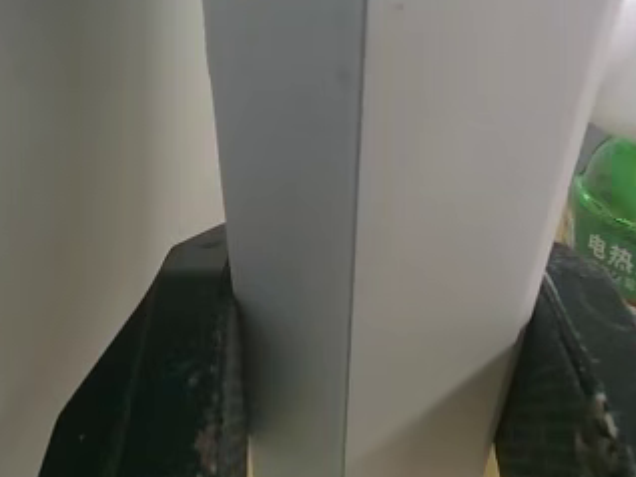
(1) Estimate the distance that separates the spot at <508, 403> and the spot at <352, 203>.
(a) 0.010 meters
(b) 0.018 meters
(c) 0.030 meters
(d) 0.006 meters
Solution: c
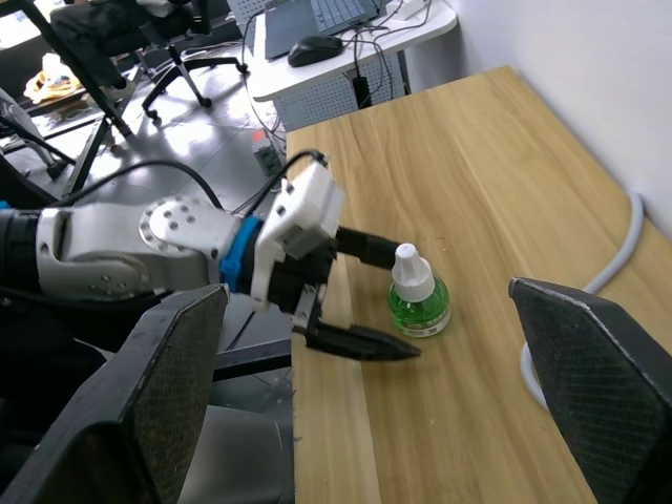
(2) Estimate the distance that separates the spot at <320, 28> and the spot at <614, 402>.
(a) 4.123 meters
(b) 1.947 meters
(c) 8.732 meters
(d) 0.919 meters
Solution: d
